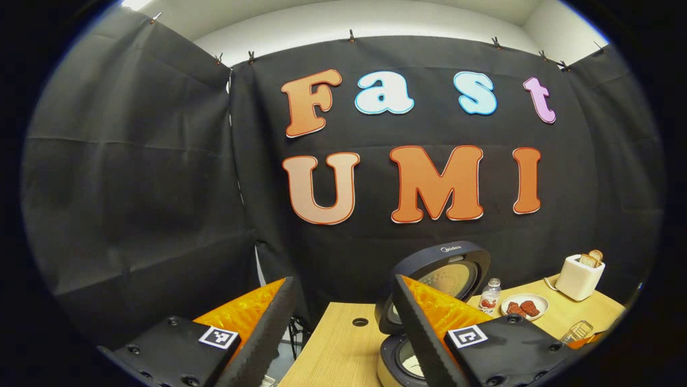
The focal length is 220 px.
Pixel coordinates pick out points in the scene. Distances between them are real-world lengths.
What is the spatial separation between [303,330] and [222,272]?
708 mm

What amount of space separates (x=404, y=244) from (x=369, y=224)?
16.4cm

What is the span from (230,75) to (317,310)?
1.477 meters

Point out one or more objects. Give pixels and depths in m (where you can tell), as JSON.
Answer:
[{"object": "toaster", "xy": [579, 275]}, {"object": "rice cooker", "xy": [403, 367]}, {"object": "lid", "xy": [448, 272], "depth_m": 0.329}]

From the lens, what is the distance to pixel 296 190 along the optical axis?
0.879 metres

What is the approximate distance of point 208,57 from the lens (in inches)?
26.88

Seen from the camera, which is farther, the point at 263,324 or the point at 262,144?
the point at 262,144

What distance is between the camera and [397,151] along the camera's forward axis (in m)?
0.760

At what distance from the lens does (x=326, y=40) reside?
813 mm

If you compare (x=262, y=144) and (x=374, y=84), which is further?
(x=262, y=144)

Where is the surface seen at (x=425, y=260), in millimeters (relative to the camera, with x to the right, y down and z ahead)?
(124, 115, 294)

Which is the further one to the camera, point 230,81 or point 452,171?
point 230,81

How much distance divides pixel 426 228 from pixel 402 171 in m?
0.258

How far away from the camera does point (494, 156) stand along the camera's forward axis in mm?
683

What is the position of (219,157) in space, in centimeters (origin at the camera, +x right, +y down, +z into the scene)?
(-52.0, -17.1, 79.3)

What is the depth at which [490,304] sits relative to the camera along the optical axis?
461mm

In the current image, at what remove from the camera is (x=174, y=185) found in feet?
1.772

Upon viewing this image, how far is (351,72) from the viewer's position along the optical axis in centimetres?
78.9
